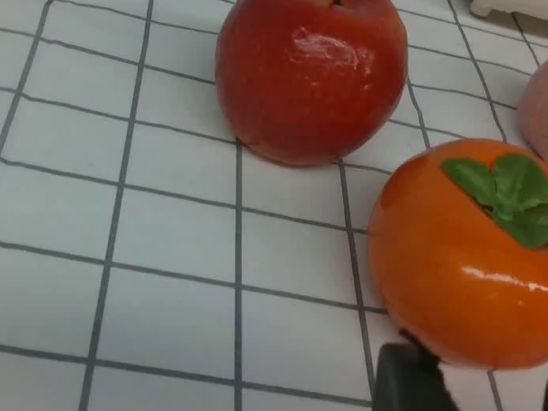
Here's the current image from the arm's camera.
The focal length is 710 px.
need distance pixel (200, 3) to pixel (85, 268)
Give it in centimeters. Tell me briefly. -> approx 19.2 cm
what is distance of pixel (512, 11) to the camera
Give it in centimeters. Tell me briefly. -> It's about 45.5 cm away.
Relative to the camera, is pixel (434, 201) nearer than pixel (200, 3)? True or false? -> true
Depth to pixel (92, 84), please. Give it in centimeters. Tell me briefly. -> It's roughly 30.0 cm from the lens.
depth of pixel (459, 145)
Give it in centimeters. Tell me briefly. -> Estimated at 25.6 cm.
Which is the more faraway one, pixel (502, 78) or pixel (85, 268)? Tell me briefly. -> Pixel (502, 78) is the more distant one.
